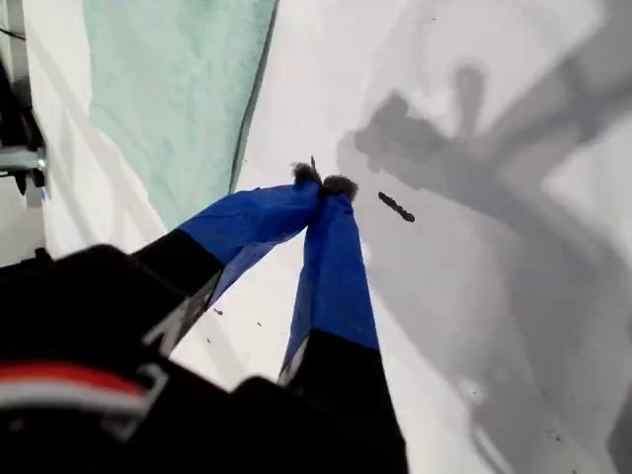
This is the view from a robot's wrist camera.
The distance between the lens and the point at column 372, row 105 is 15.7 cm.
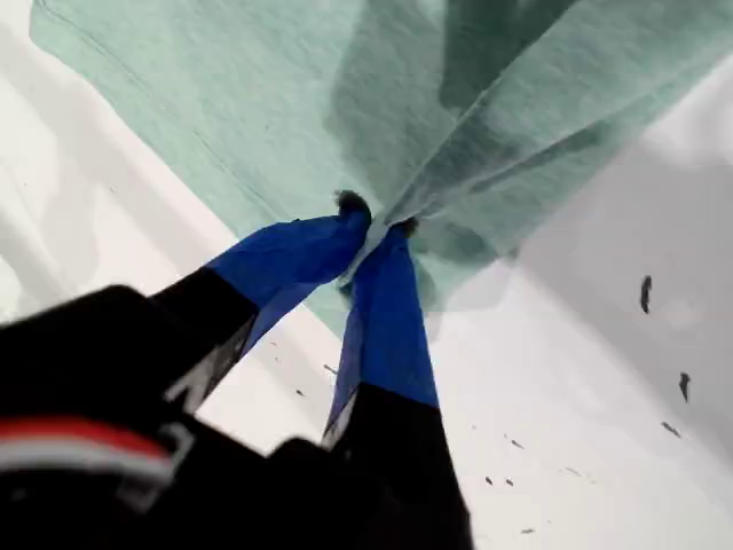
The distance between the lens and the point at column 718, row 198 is 14.7 cm.
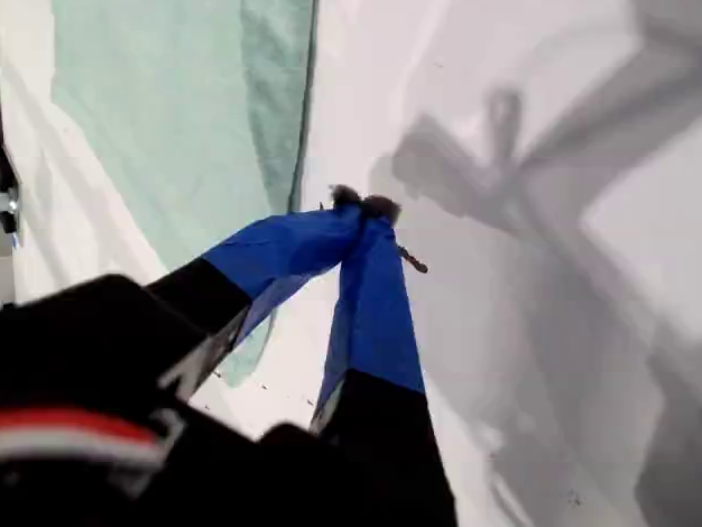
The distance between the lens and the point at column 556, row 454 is 15.2 cm.
